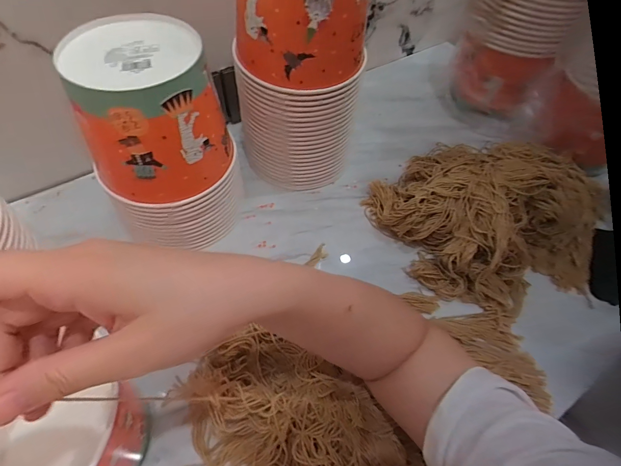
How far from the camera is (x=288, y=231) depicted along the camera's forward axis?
52.2 cm

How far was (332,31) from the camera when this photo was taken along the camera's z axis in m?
0.385

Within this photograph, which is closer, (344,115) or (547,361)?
(344,115)

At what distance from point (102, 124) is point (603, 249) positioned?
25.63 inches

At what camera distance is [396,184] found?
0.555 metres

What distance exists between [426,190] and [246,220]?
0.244 metres

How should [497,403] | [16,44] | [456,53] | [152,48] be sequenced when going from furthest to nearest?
[456,53] > [16,44] > [152,48] > [497,403]

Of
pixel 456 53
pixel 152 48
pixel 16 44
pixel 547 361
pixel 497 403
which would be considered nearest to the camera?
pixel 497 403

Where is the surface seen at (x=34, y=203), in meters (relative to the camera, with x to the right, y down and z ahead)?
(-0.379, -0.041, 0.519)

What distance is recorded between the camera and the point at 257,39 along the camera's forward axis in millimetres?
395

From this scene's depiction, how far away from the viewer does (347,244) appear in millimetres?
506

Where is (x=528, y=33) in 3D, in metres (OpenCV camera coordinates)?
(0.404, -0.369, 0.696)

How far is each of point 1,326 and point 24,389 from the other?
1.35 inches

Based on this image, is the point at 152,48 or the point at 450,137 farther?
the point at 450,137

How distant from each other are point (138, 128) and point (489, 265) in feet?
1.350

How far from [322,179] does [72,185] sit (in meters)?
0.362

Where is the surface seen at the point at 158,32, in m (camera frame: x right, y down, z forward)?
(-0.153, -0.202, 0.379)

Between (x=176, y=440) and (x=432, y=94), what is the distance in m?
0.689

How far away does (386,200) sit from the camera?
0.528 m

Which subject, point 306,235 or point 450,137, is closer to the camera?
point 306,235

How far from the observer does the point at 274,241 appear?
1.671 ft

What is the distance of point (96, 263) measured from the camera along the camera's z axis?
0.555 ft

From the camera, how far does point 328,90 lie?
1.411ft
